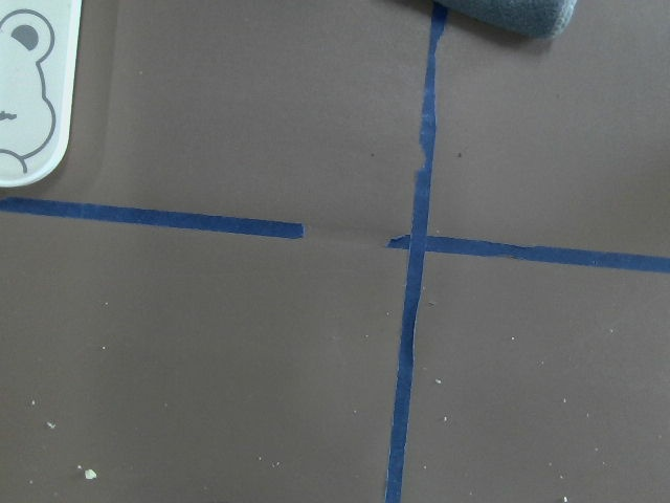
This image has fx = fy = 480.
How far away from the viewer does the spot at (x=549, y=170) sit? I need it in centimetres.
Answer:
30.6 centimetres
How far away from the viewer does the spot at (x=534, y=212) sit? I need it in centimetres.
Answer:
30.6 centimetres
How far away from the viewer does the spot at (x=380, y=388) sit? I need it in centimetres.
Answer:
30.2 centimetres
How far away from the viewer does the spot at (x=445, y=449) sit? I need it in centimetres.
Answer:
30.2 centimetres
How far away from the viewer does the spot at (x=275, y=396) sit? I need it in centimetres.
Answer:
30.1 centimetres
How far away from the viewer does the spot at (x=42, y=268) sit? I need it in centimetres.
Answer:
29.8 centimetres
